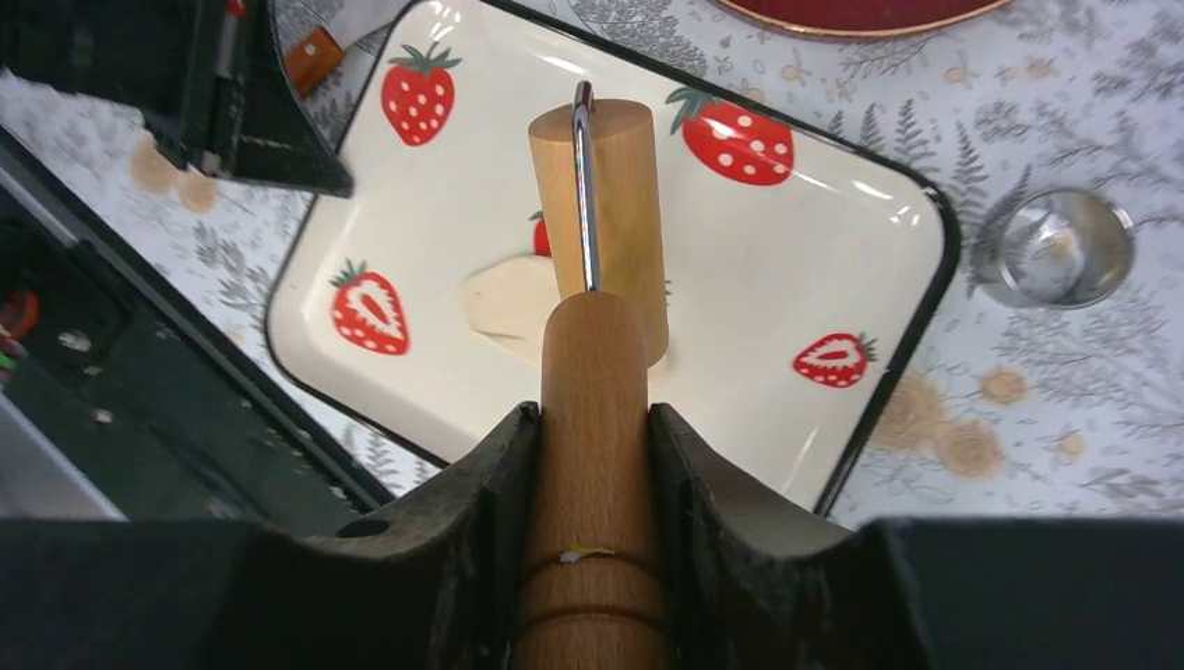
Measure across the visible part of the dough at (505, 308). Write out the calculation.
Actual size ≈ 5.5 cm
Opposite edges: (495, 342), (522, 256)
Apparent size = √((522 - 495)² + (342 - 256)²) = 90 px
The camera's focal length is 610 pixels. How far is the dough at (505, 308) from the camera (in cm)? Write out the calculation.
Depth = focal length × actual size / apparent size = 610 × 5.5 / 90 = 37.3 cm
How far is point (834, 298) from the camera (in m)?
0.337
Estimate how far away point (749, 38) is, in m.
0.349
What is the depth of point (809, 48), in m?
0.344
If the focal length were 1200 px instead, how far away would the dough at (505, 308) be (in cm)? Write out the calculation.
Depth = focal length × actual size / apparent size = 1200 × 5.5 / 90 = 73.3 cm
